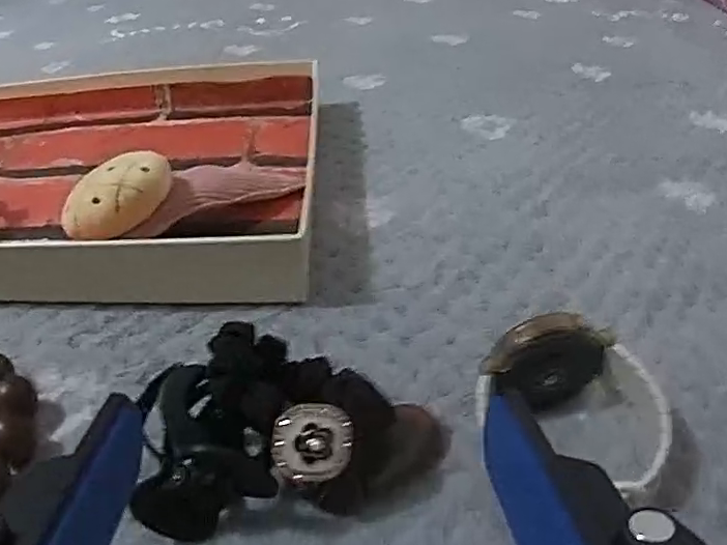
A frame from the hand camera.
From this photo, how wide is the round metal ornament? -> 2.4 cm.
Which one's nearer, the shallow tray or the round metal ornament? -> The round metal ornament.
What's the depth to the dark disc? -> 20.3 cm.
